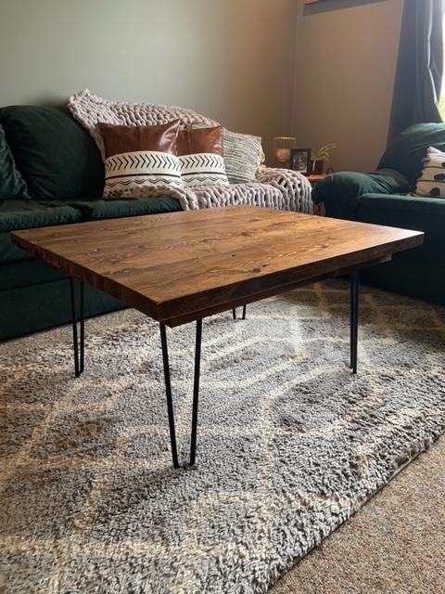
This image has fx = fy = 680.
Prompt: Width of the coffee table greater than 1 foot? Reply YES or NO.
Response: YES

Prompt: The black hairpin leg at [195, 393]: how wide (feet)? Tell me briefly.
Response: Somewhere near 0.3 feet.

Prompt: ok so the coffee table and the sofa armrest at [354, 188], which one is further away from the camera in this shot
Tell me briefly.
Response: The sofa armrest lies farther out.

